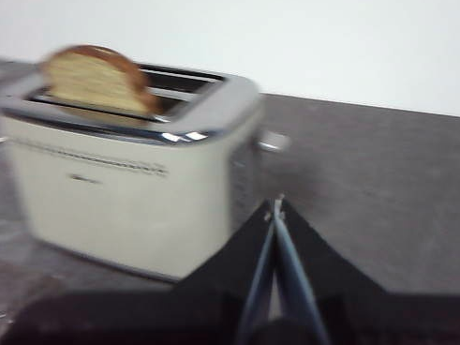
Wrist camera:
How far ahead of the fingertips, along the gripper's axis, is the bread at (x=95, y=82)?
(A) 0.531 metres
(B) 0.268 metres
(B) 0.268 metres
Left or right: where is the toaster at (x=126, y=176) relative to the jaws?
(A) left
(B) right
(A) left
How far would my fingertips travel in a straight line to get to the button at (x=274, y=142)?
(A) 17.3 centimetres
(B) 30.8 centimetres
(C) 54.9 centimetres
(B) 30.8 centimetres
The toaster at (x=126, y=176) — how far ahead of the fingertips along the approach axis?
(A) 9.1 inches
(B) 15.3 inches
(A) 9.1 inches
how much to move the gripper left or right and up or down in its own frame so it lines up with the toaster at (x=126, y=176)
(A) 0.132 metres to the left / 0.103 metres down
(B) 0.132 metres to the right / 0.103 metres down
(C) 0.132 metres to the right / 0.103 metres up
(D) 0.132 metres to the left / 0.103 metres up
(A) 0.132 metres to the left / 0.103 metres down
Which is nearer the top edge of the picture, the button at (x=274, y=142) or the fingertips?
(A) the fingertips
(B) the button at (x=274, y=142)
(B) the button at (x=274, y=142)
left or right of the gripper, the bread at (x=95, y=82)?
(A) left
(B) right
(A) left
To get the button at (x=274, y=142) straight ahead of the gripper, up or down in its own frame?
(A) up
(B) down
(B) down
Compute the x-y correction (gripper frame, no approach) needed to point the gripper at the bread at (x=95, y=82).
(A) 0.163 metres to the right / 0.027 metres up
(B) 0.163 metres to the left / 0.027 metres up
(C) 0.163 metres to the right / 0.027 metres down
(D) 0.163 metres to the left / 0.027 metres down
(D) 0.163 metres to the left / 0.027 metres down
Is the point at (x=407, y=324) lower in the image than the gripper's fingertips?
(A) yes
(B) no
(A) yes
